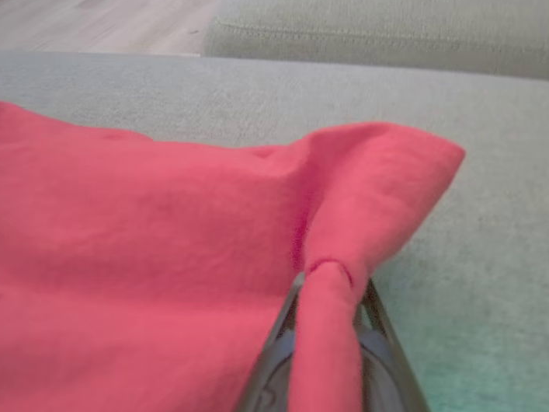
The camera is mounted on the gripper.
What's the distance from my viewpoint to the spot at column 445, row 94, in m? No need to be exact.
0.23m, roughly.

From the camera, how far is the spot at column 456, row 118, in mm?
Close to 203mm.

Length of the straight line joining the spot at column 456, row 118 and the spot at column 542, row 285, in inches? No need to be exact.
Straight line: 4in.

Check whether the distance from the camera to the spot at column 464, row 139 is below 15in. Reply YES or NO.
YES

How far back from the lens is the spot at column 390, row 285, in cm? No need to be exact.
It's about 13cm away.

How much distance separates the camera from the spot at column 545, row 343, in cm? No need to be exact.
Somewhere near 10cm.

